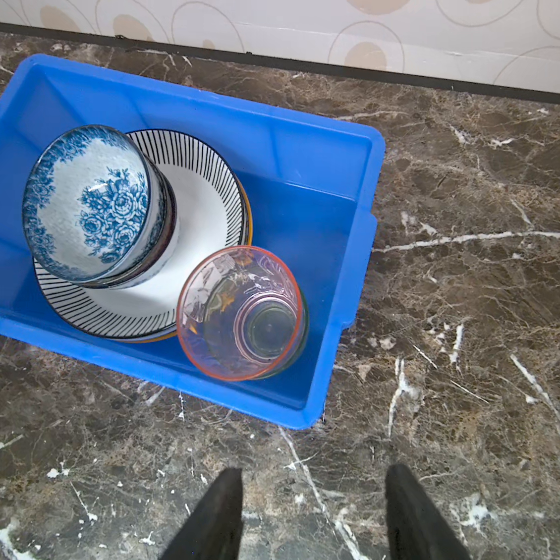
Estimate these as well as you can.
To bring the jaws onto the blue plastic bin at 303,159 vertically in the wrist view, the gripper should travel 4.9 cm up.
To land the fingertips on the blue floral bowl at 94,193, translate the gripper 19.6 cm to the left, 2.8 cm up and 25.0 cm forward.
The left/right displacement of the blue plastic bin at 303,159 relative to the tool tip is 0.7 cm to the left.
